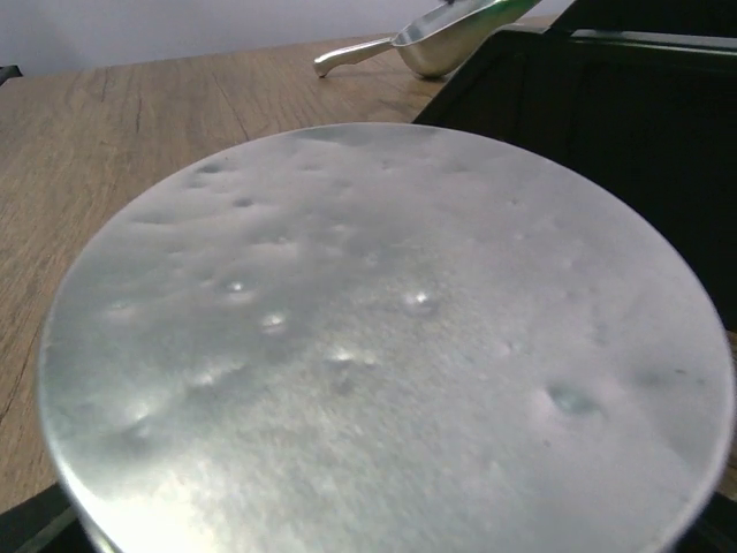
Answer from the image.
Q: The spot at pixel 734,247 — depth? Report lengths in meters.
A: Roughly 0.122 meters.
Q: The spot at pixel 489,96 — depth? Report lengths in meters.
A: Roughly 0.132 meters.
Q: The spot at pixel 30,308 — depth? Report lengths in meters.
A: Roughly 0.161 meters.
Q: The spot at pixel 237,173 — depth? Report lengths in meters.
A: Roughly 0.076 meters.
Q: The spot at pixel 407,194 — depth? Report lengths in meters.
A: Roughly 0.072 meters.
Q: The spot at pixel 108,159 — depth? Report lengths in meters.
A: Roughly 0.258 meters.
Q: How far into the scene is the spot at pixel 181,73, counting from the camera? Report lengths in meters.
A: Roughly 0.395 meters.
